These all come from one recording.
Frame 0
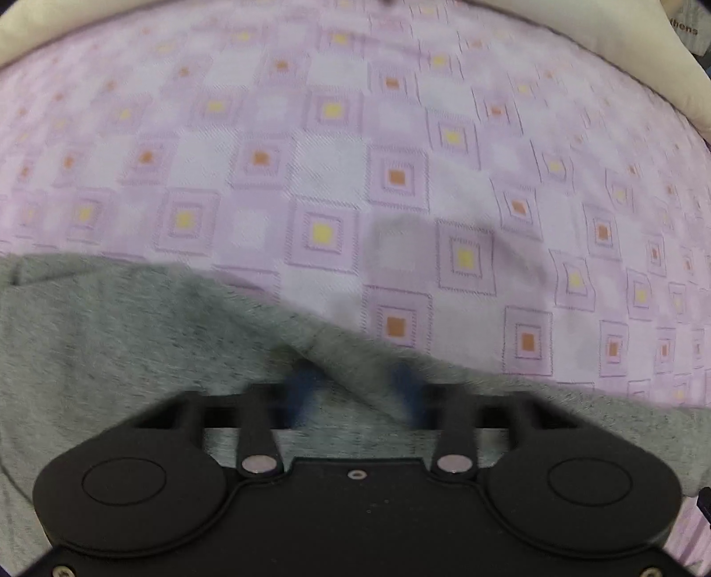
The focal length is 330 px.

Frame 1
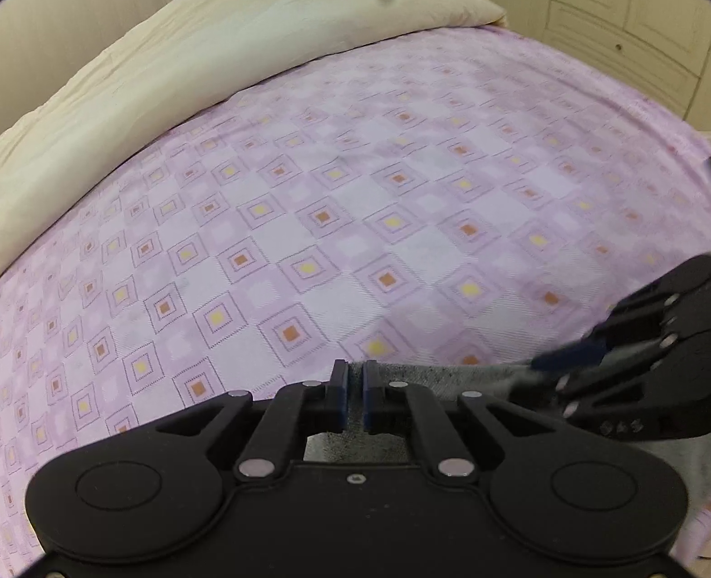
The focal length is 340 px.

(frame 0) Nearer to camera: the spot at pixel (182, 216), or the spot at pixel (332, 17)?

The spot at pixel (182, 216).

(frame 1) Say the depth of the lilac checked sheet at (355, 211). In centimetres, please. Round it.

29 cm.

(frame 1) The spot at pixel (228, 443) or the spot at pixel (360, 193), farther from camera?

The spot at pixel (360, 193).

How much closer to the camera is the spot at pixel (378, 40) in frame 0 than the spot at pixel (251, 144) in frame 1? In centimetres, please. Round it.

16 cm.

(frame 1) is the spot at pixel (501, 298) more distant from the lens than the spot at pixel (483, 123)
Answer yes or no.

No.

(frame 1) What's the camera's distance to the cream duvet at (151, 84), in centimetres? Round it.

38 cm.

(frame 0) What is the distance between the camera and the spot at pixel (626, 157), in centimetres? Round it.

21 cm.

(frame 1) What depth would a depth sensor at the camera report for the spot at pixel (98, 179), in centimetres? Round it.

38 cm.

